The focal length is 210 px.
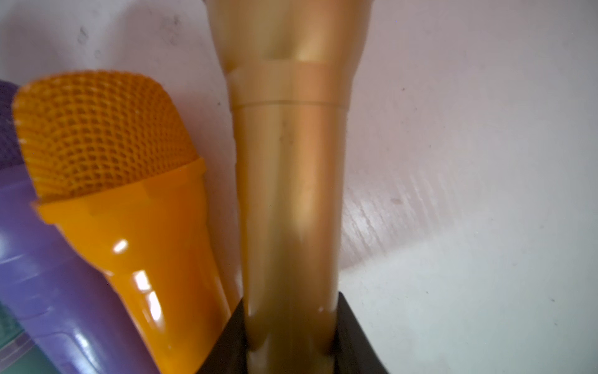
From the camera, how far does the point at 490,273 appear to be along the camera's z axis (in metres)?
0.104

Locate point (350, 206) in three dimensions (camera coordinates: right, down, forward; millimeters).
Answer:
(29, 8, 99)

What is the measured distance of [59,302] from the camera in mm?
78

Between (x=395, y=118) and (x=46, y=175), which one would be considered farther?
(x=395, y=118)

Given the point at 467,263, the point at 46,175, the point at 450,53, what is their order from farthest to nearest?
1. the point at 467,263
2. the point at 450,53
3. the point at 46,175

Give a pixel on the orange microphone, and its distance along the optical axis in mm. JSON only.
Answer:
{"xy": [130, 227], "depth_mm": 61}

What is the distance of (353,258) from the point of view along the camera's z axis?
0.106 meters

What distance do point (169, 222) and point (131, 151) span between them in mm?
22

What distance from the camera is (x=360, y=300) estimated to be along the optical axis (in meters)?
0.112

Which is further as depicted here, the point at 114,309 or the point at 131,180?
the point at 114,309

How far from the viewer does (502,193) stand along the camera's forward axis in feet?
0.306

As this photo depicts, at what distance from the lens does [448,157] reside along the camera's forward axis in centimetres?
9.1

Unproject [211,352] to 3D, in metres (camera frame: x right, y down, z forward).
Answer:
(-0.023, 0.045, 0.061)

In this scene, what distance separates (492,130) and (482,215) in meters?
0.036

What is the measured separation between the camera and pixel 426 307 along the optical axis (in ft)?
0.364

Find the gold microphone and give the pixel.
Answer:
(290, 177)

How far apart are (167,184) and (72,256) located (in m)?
0.054

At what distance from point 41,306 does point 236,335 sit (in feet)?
0.245

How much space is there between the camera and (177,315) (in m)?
0.075
